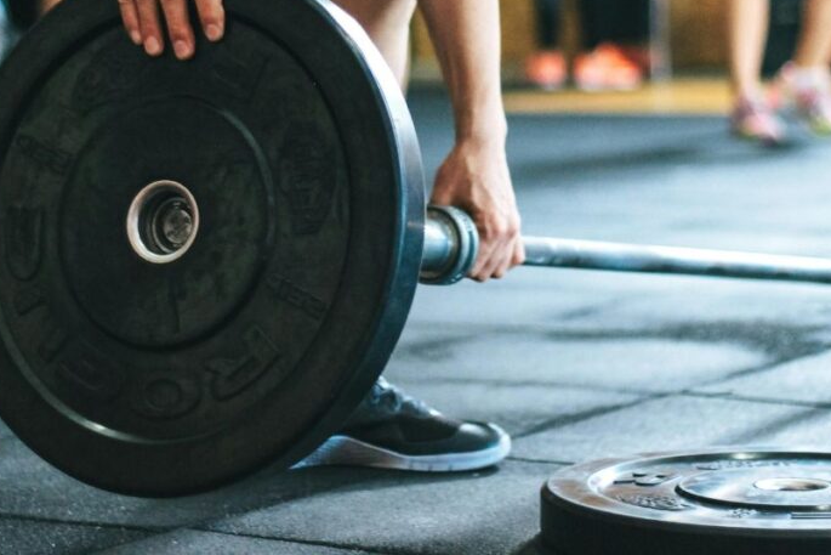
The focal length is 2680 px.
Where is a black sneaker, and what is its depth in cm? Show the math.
Position in the image: (411, 437)
Edge pixels: (309, 454), (508, 445)
Span in the image = √((508 - 309)² + (454 - 445)²) = 199 px
Real span ≈ 20.1 cm
Distance from the camera = focal length × real span / span in the image = 2680 × 20.1 / 199 = 270.7 cm
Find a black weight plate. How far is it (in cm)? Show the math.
Position in the image: (243, 266)
Edge pixels: (57, 464), (322, 1)
Span in the image = √((322 - 57)² + (464 - 1)²) = 533 px
Real span ≈ 45.3 cm
Distance from the camera = focal length × real span / span in the image = 2680 × 45.3 / 533 = 227.8 cm
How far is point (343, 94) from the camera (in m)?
2.232
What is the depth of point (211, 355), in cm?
225.0
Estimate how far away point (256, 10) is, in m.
2.266
